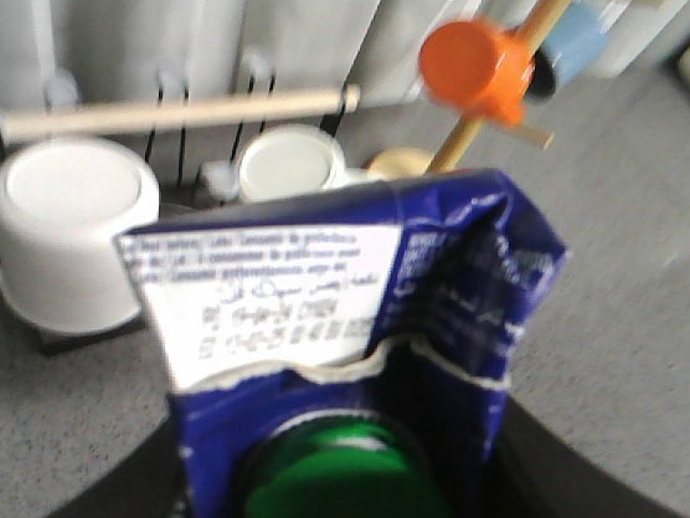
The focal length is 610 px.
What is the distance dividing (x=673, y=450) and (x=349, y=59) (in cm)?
49.8

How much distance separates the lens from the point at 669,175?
82.0 cm

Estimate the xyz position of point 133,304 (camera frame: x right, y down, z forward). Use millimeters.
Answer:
(-138, 30, 404)

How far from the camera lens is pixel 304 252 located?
6.9 centimetres

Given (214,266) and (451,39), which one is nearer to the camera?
(214,266)

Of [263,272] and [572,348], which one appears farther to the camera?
[572,348]

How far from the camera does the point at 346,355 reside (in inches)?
3.26

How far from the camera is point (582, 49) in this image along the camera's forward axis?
0.512 metres

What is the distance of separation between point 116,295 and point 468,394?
0.337 meters

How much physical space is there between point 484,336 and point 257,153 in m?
0.365

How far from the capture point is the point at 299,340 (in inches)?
3.03

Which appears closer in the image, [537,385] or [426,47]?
[426,47]

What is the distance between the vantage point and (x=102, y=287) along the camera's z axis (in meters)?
0.364

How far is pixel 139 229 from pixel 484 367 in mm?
44

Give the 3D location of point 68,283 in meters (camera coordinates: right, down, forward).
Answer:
(-0.155, 0.014, 0.349)

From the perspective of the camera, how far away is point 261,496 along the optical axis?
7.7 cm

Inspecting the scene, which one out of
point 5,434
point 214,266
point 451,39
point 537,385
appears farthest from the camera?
point 537,385

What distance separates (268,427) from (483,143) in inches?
27.73

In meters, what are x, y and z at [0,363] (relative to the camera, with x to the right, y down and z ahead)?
(-0.243, 0.074, 0.441)

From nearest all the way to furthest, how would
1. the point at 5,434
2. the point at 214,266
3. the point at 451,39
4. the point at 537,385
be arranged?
the point at 214,266 → the point at 5,434 → the point at 451,39 → the point at 537,385

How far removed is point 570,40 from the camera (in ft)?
1.656

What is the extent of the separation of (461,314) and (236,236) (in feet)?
0.104

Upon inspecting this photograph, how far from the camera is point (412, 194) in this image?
74 millimetres
